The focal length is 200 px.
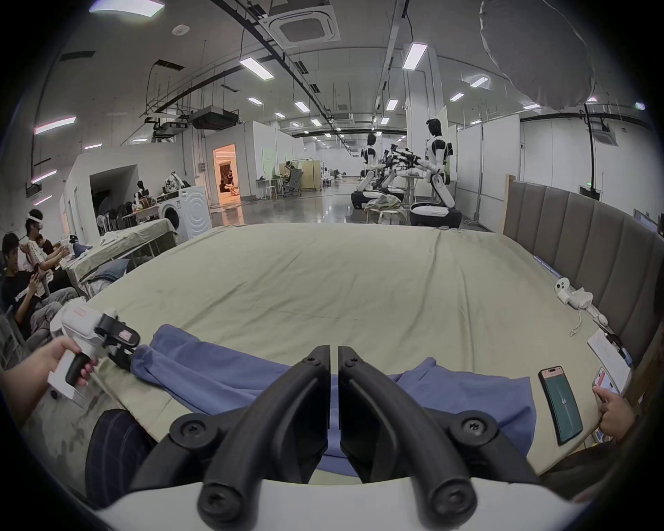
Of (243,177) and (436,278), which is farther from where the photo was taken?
(243,177)

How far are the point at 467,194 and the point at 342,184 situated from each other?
518.8 centimetres

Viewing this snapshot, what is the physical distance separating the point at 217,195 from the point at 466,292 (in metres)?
8.667

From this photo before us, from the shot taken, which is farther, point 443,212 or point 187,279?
point 443,212

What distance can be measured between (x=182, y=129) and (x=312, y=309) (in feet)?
28.431

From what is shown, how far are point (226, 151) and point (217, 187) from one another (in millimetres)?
1504

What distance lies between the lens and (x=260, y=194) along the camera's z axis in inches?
272.15

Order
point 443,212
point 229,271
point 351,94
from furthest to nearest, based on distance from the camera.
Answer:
point 351,94 > point 443,212 > point 229,271

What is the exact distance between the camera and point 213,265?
0.659 m

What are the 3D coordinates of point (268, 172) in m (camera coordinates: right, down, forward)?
(-2.545, -3.745, 7.087)

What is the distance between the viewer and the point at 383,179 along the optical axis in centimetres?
489.1

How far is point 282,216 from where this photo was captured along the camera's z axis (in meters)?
3.985

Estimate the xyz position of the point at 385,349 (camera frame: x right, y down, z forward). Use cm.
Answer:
(9.3, 14.6, 31.6)

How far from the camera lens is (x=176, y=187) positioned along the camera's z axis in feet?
6.769

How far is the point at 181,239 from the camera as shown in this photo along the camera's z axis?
2.261 m

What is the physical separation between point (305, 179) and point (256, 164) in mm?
2033

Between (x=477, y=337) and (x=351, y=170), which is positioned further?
(x=351, y=170)

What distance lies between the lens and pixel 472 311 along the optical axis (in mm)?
375

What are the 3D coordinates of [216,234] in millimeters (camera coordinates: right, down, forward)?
(-718, -197, 1080)

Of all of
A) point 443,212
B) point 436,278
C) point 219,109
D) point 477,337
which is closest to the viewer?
point 477,337

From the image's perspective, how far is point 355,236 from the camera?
0.889 metres

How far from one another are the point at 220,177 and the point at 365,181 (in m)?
6.277

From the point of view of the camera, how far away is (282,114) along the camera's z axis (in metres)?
6.609
